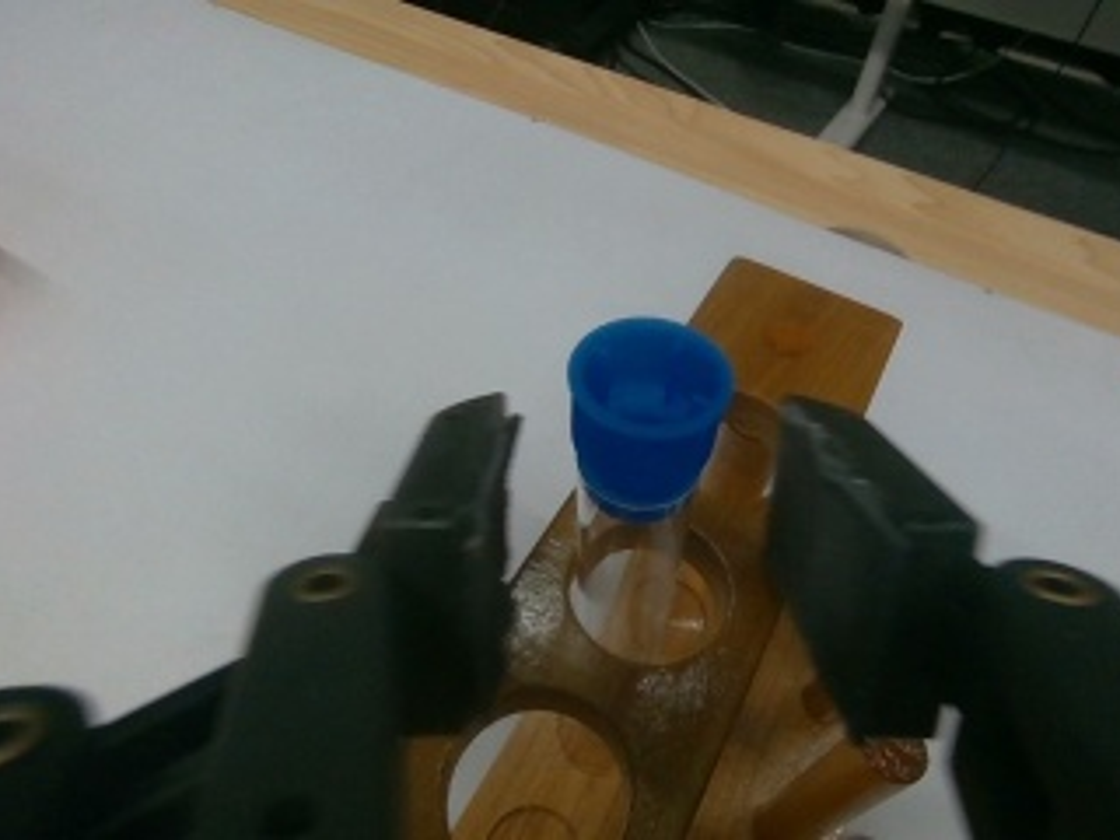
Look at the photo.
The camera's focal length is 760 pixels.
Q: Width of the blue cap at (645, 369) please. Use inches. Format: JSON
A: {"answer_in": 0.5}
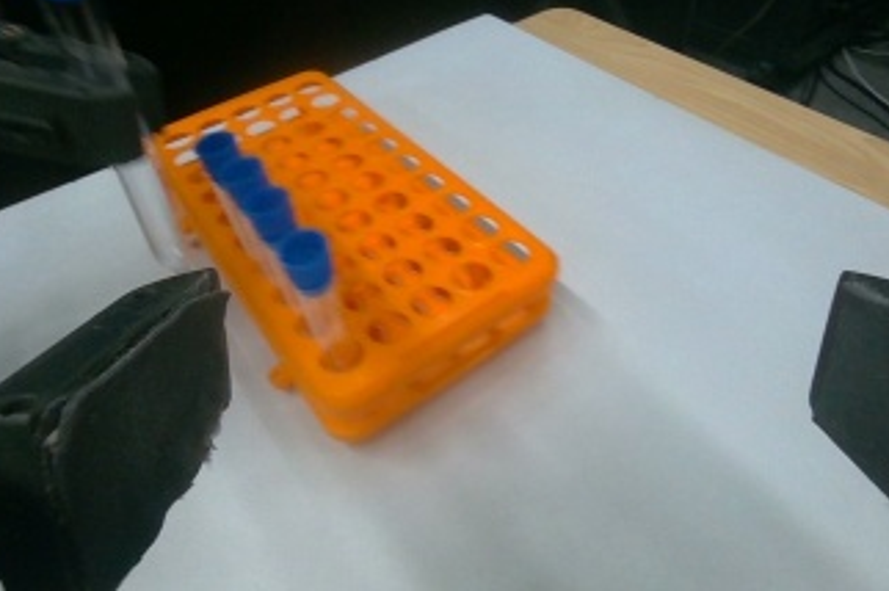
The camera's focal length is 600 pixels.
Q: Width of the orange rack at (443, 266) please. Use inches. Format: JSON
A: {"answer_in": 4.9}
